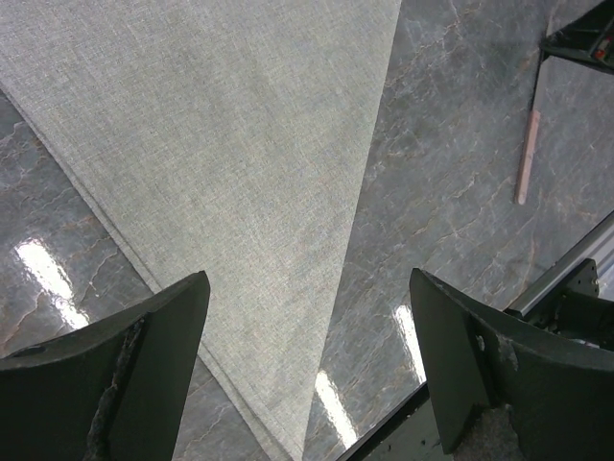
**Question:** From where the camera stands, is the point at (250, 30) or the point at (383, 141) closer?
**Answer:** point at (250, 30)

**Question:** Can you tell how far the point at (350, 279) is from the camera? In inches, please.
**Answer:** 14.1

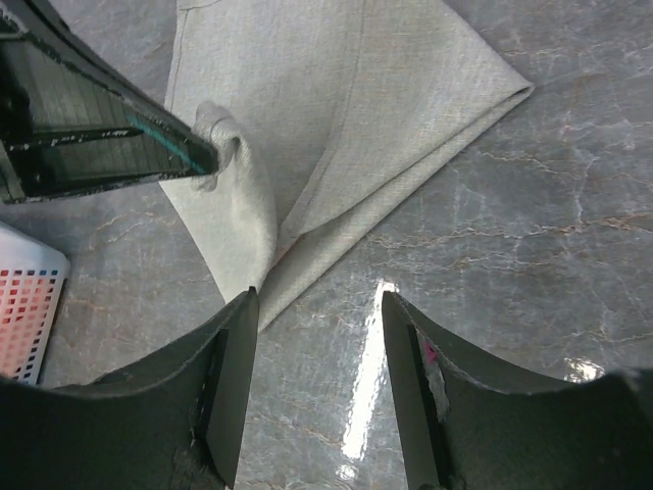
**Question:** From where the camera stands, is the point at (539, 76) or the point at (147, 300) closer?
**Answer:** point at (539, 76)

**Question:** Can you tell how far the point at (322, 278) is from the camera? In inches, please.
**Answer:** 12.1

